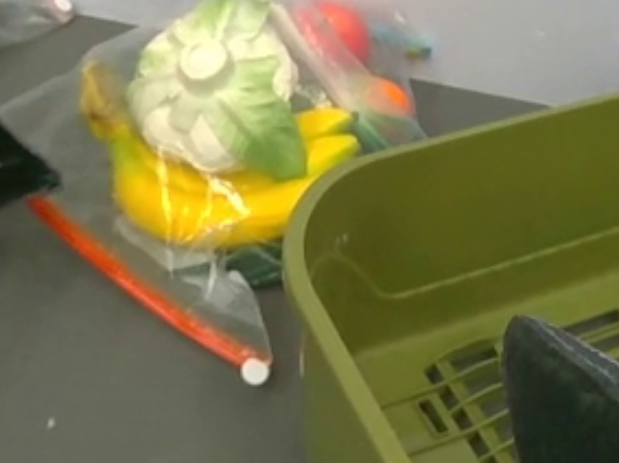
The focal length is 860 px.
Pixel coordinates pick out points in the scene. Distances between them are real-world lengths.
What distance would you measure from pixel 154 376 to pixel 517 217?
0.231m

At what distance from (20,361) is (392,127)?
28.7 centimetres

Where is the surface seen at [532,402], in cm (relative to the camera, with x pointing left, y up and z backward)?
(-3.5, -2.7, -13.6)

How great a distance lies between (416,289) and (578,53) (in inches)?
12.32

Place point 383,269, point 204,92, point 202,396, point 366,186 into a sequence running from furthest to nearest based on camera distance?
point 204,92
point 202,396
point 383,269
point 366,186

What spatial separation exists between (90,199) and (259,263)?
142 millimetres

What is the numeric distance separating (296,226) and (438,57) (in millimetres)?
400

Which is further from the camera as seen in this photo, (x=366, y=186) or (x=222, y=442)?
(x=222, y=442)

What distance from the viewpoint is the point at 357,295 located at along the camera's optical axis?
0.465 meters

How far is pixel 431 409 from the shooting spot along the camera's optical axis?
1.600ft

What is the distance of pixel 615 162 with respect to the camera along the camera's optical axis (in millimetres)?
495

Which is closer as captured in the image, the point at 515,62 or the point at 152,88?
the point at 152,88

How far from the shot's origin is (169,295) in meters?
0.548

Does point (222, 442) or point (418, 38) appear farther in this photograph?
point (418, 38)

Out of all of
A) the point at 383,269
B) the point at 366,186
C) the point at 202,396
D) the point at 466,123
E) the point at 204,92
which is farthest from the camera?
the point at 466,123

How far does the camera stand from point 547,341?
0.429 ft

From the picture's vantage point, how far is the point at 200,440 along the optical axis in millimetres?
484

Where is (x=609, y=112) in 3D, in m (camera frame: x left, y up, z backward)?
(-0.159, 0.063, -0.462)

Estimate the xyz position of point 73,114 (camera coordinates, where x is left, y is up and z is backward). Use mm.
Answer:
(187, 92, -667)

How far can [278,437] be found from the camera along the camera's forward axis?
490 mm

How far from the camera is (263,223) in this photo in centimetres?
54.7

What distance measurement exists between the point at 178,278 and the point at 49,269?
0.283 ft

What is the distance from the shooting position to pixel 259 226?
547 mm
